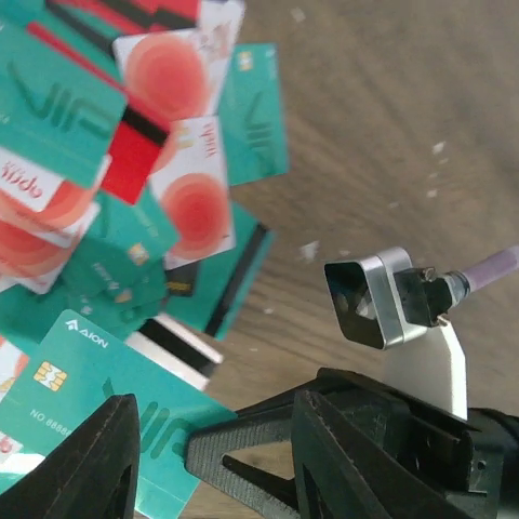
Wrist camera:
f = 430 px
The lateral shift required before the jaws line up with the teal card at (81, 377) is 5.2 centimeters to the left.
Moving straight along its axis, the tool tip reaches the level of the teal card at (81, 377) after 5.8 centimeters.
